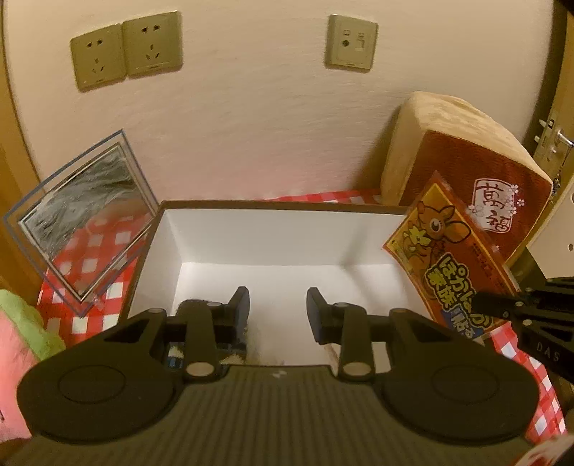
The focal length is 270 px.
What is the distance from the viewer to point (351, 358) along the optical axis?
0.06 metres

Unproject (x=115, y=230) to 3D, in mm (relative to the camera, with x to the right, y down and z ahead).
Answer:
(-237, 3, 339)

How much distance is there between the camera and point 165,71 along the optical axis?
0.31m

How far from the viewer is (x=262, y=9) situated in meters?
0.28

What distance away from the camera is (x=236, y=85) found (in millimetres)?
353

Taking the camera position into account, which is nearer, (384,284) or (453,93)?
(384,284)

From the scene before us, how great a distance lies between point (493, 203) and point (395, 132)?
214 mm

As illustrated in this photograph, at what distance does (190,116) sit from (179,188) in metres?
0.14

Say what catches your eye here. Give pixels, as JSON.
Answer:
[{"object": "flat orange cartoon-printed packet", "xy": [450, 258]}]

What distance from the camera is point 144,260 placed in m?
0.25

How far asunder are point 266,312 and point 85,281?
0.25 metres

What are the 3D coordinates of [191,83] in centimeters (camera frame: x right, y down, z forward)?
(-12.5, -21.0, 33.3)

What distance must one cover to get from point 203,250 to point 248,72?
266 millimetres

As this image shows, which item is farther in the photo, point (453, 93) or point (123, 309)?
point (453, 93)

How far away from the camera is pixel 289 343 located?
300 mm

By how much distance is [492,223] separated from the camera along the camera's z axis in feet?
0.95

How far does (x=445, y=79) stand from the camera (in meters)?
0.40
